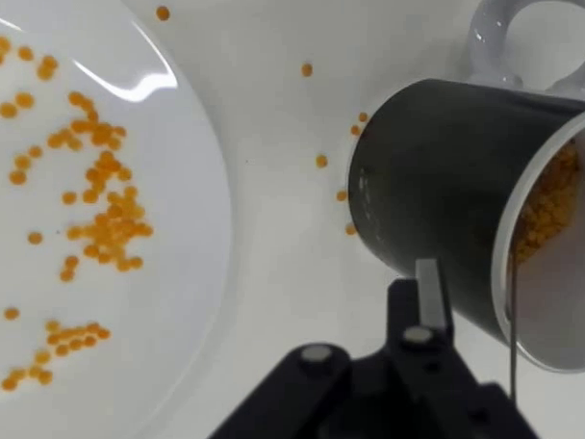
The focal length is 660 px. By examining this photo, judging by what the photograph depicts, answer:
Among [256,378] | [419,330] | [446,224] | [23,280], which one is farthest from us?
[256,378]

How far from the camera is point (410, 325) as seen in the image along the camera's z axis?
12.8cm

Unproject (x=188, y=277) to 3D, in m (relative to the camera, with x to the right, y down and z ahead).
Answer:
(-0.035, 0.020, 0.240)

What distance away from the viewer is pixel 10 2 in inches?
7.93

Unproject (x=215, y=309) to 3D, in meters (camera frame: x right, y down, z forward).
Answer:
(-0.026, 0.032, 0.240)

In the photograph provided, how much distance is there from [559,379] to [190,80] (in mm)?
258

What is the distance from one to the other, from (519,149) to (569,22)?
140mm

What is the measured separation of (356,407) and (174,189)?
0.444 feet

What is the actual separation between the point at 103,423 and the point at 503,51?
21.6 cm

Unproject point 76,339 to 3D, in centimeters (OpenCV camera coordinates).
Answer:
(-7.2, 4.1, 23.8)

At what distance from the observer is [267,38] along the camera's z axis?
23.7cm

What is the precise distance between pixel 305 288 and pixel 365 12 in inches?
4.37

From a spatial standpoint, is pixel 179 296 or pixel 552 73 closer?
pixel 179 296

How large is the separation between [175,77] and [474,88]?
104 mm

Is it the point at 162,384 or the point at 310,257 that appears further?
the point at 310,257

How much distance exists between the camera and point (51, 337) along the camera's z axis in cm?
23.5

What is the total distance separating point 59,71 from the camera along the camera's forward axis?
213 millimetres

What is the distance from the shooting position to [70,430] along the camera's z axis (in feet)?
0.790

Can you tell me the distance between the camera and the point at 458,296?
20.5cm

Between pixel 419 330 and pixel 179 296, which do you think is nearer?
pixel 419 330

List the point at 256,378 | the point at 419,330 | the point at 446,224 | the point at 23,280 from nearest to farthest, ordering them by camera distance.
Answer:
1. the point at 419,330
2. the point at 446,224
3. the point at 23,280
4. the point at 256,378

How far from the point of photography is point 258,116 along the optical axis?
0.244m

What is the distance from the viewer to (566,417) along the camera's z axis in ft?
1.189
